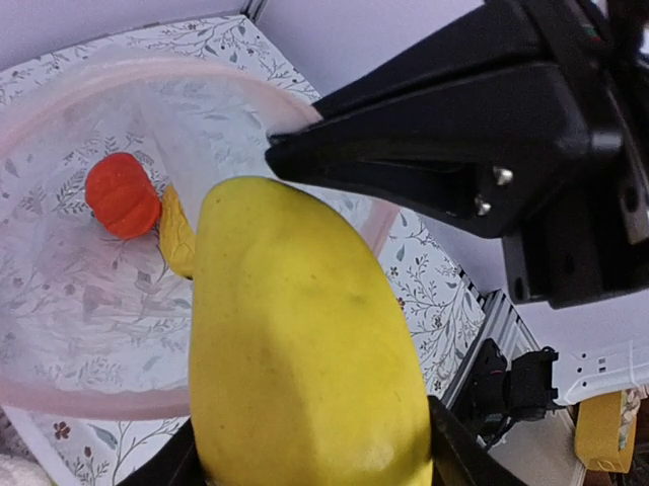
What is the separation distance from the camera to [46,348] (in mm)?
229

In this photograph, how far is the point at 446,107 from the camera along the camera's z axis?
0.068 meters

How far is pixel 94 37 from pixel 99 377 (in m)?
0.462

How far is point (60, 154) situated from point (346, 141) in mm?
371

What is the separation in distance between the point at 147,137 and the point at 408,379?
397mm

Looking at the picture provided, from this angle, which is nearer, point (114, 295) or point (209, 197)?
point (209, 197)

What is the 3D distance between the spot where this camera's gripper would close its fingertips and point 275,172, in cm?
7.3

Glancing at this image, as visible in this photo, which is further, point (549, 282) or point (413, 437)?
point (549, 282)

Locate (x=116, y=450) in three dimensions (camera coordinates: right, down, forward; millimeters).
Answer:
(-179, 185, 226)

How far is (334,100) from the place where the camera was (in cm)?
8.4

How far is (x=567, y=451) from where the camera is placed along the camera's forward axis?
1.734ft

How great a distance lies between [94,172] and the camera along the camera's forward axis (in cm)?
25.1

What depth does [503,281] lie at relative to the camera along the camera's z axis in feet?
1.898

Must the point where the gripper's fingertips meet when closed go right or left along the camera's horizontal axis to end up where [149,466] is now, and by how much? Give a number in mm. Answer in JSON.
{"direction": "left", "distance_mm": 39}

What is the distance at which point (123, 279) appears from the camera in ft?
0.958

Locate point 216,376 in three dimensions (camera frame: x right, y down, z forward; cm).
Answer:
(-2.2, 2.9, 6.6)

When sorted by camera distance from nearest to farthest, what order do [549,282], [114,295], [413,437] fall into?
[413,437], [549,282], [114,295]

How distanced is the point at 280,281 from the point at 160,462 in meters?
0.053

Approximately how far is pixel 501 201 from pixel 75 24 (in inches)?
21.78

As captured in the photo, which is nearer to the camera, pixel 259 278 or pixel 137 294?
pixel 259 278

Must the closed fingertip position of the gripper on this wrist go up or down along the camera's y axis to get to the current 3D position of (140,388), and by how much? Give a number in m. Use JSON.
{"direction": "down", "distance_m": 0.083}

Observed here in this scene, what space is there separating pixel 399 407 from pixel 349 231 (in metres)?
0.048

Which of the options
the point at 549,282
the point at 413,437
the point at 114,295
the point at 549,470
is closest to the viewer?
the point at 413,437

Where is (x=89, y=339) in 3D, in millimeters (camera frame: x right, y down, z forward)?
(-208, 91, 254)

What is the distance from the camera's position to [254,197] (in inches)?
3.53

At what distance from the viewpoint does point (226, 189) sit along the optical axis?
0.095 metres

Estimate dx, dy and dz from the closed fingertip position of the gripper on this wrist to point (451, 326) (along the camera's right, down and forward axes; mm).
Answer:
(196, 81, 391)
